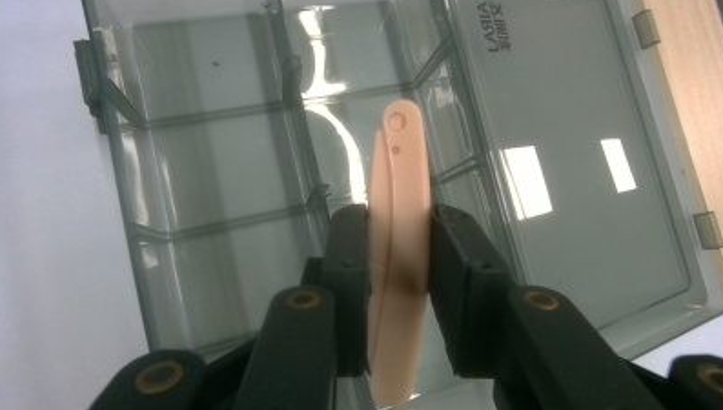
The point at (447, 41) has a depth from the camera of 17 cm.
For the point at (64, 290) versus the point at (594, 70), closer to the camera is the point at (64, 290).
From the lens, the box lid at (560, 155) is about 20 cm away.
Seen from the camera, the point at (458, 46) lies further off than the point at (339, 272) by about 10 cm.
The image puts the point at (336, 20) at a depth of 19 cm.
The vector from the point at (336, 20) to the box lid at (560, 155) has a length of 13 cm.
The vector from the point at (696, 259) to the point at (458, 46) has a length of 17 cm.
